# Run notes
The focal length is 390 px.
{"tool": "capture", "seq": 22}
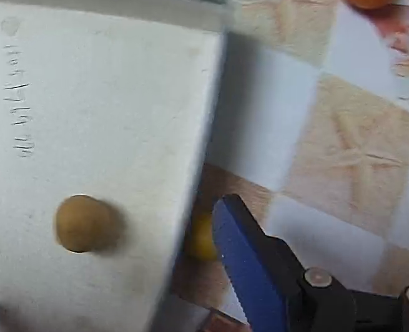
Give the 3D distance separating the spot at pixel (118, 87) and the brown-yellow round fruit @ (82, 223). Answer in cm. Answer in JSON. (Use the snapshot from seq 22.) {"value_cm": 6.9}
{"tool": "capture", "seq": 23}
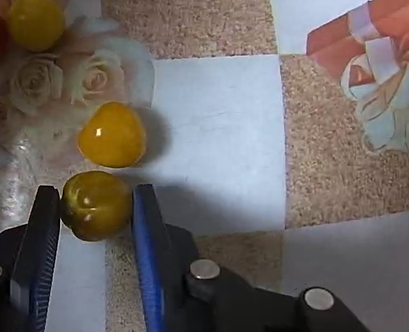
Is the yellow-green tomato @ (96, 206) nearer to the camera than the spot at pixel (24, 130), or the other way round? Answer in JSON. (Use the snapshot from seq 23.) {"value": "yellow-green tomato @ (96, 206)"}
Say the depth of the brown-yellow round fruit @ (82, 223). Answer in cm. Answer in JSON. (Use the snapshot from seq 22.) {"value_cm": 15.5}
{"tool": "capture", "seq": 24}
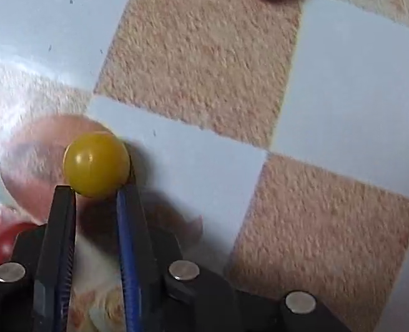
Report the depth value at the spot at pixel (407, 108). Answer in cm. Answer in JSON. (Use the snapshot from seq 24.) {"value_cm": 13.2}
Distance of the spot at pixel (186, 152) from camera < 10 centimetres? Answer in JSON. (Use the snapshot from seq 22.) {"value": false}
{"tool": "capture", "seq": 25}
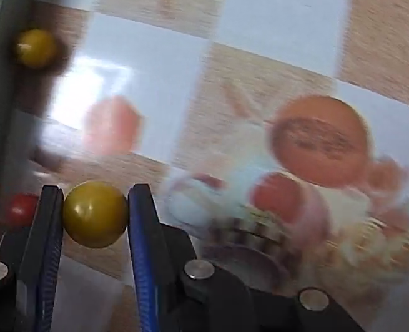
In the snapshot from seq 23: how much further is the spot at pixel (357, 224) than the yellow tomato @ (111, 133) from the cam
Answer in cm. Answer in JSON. {"value_cm": 2.6}
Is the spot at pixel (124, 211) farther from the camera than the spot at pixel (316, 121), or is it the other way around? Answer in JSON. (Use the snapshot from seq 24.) {"value": "spot at pixel (316, 121)"}
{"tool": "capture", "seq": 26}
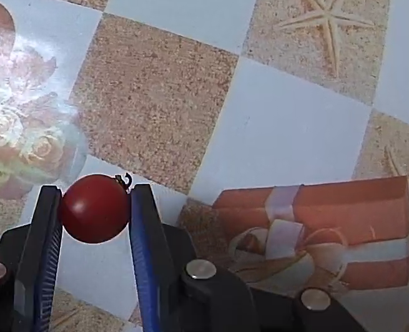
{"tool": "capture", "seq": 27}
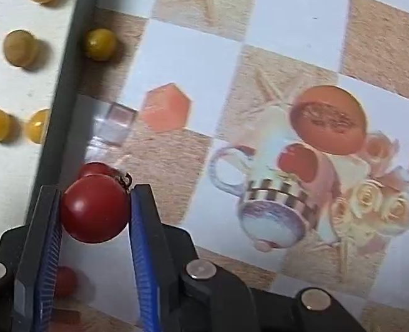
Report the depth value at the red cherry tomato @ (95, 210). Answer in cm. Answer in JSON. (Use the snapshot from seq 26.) {"value_cm": 10.7}
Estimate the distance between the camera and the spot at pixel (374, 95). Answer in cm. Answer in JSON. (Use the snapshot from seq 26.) {"value_cm": 16.4}
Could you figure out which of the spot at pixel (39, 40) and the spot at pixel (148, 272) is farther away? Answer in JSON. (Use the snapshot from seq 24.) {"value": "spot at pixel (39, 40)"}
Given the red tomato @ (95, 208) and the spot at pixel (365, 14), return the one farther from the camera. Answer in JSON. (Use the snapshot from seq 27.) {"value": "spot at pixel (365, 14)"}
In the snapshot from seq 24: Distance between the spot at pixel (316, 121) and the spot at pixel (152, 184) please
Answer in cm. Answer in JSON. {"value_cm": 6.1}
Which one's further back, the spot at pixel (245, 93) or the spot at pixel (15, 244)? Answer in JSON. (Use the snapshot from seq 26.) {"value": "spot at pixel (245, 93)"}
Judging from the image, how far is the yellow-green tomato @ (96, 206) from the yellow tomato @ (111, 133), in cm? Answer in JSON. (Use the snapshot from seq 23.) {"value_cm": 2.3}
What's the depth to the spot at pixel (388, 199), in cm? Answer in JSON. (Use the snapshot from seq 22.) {"value_cm": 18.0}
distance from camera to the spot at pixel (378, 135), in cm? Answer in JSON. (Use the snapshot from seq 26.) {"value_cm": 16.4}
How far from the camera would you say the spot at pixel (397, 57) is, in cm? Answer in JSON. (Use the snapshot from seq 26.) {"value_cm": 16.4}
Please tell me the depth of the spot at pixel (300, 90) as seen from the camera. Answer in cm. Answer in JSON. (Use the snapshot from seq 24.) {"value_cm": 13.3}
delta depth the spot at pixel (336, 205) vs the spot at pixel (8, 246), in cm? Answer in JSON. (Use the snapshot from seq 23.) {"value_cm": 6.1}
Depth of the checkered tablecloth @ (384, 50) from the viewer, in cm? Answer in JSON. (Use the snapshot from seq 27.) {"value_cm": 23.5}
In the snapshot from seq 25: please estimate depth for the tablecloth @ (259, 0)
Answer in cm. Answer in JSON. {"value_cm": 18.2}
